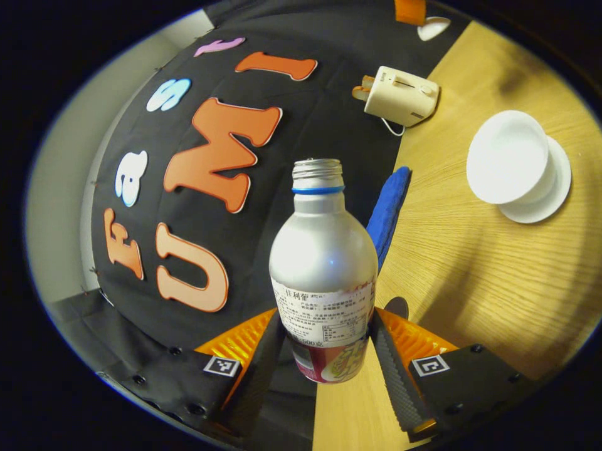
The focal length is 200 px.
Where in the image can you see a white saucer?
[552,195]

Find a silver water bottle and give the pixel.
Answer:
[323, 250]

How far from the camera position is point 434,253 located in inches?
8.03

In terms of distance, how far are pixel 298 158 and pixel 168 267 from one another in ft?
1.74

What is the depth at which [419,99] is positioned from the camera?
263 mm

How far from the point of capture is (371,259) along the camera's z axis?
8.9 centimetres

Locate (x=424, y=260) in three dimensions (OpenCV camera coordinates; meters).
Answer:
(0.159, 0.051, 0.222)

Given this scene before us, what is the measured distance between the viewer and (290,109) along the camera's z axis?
1.577ft

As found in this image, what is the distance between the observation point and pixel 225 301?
0.52 meters

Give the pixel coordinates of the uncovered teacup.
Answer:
[508,156]

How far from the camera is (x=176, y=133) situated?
478 millimetres

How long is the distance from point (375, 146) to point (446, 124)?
0.894 ft

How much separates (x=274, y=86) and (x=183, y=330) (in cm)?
97.4

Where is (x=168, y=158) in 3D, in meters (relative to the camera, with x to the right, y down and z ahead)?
(-0.412, -0.232, 0.484)

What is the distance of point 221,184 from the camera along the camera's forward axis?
19.18 inches

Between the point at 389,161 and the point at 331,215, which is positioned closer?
the point at 331,215

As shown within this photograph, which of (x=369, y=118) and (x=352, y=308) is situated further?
(x=369, y=118)

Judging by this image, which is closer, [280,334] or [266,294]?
[280,334]

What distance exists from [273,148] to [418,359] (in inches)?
20.88

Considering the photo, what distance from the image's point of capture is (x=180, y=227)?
1.654 ft
